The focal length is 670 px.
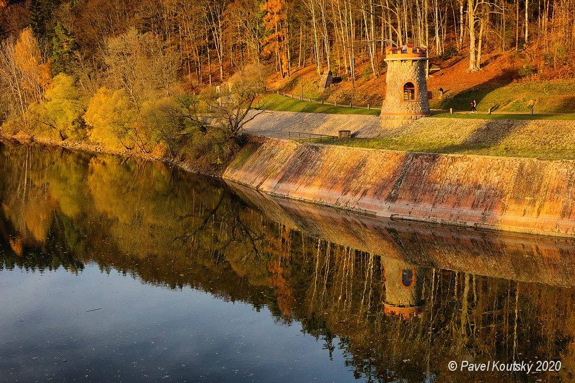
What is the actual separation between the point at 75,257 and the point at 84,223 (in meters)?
8.64

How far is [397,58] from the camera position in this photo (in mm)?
57969

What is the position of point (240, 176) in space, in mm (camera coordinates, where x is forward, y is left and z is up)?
(66000, 4669, 1499)

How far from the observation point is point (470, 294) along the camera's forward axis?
108ft

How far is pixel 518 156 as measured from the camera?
44438 millimetres

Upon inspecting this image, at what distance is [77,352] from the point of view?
28.1 metres

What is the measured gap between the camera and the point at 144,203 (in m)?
57.3

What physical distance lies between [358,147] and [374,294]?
23421mm

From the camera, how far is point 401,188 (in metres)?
47.8

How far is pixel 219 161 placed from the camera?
70250mm

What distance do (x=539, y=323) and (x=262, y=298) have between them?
1325 centimetres

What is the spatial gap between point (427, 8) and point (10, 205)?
45541mm

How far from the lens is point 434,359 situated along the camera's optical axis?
26453 millimetres

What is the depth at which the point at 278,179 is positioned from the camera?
59.4 m

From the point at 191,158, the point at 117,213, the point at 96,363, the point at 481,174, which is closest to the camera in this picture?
the point at 96,363

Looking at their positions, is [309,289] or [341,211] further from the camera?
[341,211]

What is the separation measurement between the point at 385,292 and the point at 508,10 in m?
48.8

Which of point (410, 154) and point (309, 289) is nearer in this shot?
point (309, 289)

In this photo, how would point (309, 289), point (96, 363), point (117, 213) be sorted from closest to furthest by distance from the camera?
point (96, 363), point (309, 289), point (117, 213)

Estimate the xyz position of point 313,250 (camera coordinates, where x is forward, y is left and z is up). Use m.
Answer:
(41.75, -1.64, -3.68)

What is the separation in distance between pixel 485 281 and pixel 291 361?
12707mm

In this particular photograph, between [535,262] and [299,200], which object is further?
[299,200]

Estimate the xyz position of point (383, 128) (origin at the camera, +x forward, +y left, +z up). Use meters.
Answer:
(59.31, -8.50, 5.59)
